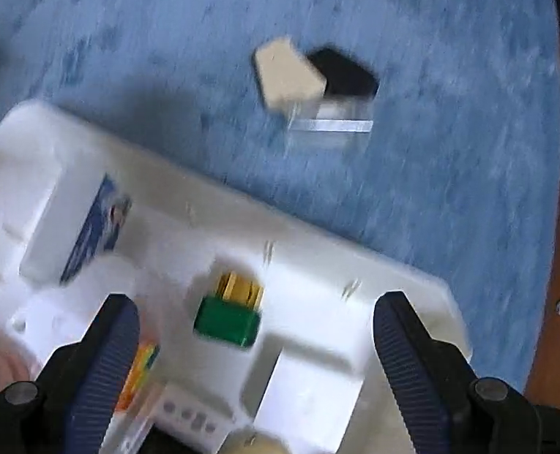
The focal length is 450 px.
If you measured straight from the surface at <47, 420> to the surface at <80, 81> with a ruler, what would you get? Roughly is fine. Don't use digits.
thirty-four centimetres
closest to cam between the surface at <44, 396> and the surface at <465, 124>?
the surface at <44, 396>
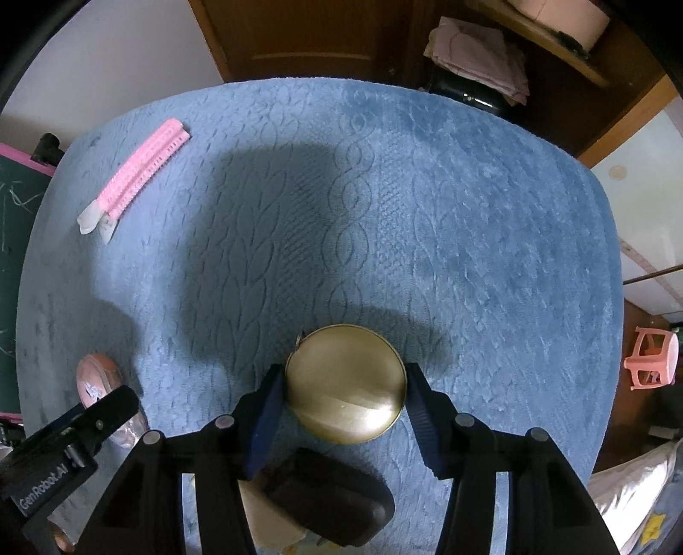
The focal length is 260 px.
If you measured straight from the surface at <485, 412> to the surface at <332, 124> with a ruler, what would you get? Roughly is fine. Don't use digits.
eighteen centimetres
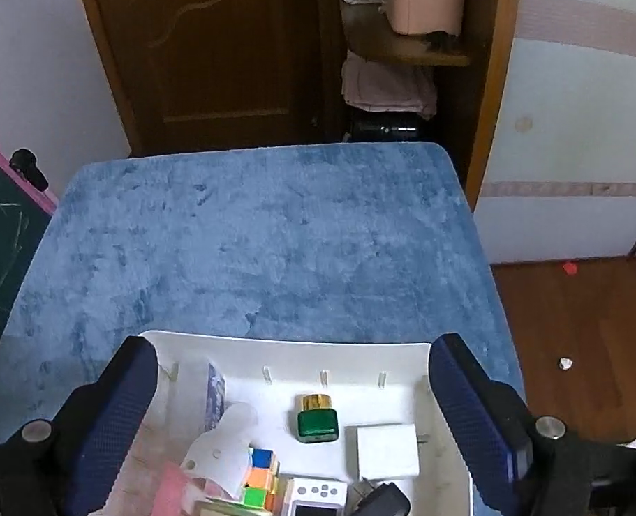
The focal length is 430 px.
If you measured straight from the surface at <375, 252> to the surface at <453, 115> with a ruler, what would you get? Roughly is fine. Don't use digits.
sixty-seven centimetres
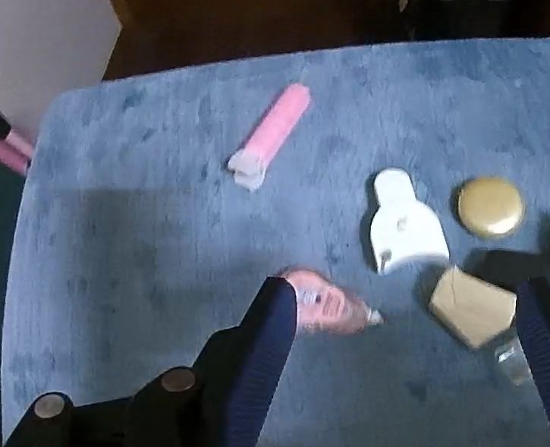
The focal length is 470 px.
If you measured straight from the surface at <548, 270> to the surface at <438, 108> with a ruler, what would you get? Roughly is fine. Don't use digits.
eighteen centimetres
